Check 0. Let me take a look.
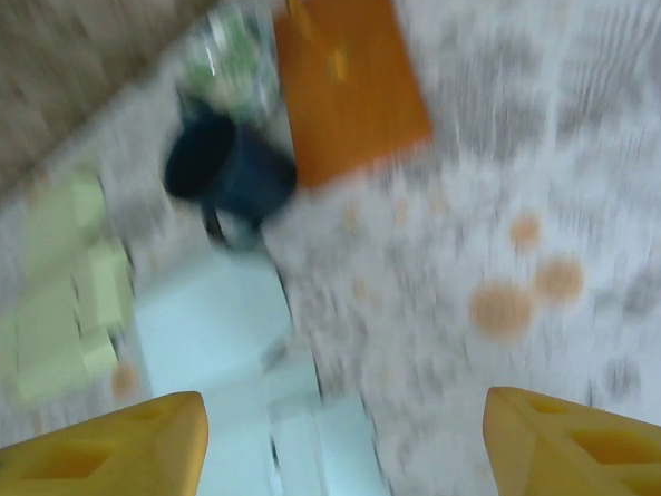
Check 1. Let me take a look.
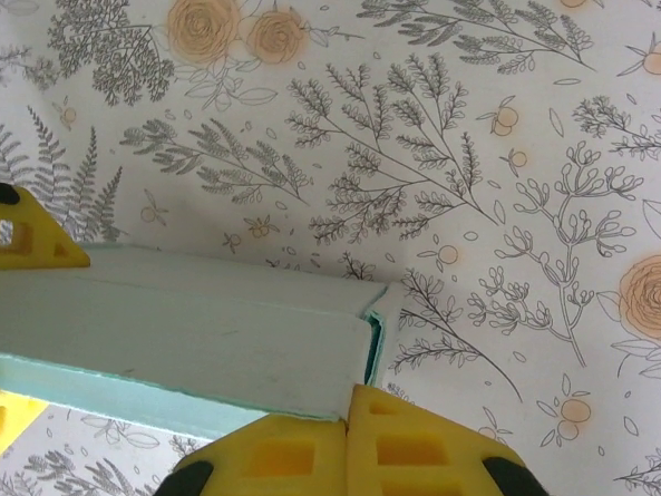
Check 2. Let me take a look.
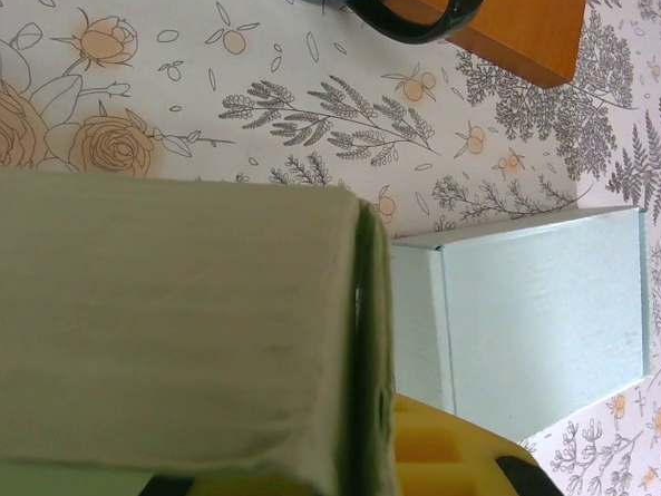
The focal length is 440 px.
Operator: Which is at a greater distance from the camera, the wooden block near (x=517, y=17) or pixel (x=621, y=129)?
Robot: Pixel (x=621, y=129)
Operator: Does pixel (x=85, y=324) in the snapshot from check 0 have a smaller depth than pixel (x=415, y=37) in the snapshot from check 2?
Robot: No
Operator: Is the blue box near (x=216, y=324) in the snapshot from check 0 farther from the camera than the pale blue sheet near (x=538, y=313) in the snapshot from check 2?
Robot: Yes
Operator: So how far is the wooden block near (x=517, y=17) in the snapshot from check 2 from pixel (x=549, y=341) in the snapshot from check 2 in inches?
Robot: Approx. 6.6 inches
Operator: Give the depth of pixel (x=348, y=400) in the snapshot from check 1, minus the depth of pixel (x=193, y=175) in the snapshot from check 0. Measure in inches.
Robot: -11.9 inches
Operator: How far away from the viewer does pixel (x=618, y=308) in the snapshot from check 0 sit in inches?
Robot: Approx. 9.8 inches
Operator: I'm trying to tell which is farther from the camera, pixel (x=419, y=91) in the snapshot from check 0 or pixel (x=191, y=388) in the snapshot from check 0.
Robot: Pixel (x=191, y=388) in the snapshot from check 0
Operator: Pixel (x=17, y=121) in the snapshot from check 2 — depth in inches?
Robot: Approx. 5.9 inches
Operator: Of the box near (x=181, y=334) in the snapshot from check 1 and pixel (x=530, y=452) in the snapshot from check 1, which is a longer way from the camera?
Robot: Pixel (x=530, y=452) in the snapshot from check 1
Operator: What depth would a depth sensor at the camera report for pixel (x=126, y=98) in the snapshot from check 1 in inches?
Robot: Approx. 9.4 inches
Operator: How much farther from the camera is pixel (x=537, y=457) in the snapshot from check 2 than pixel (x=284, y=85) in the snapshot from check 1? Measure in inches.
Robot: 2.1 inches
